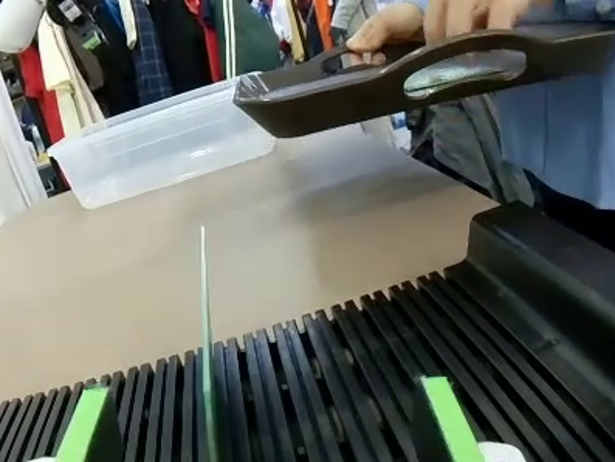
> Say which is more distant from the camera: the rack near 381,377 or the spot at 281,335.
The spot at 281,335
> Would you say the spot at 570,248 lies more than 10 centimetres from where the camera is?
Yep
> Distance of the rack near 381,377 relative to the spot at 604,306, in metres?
0.094 metres
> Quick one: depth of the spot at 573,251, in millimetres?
223 millimetres
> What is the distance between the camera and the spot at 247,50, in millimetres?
1821 millimetres
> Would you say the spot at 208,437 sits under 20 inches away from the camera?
Yep
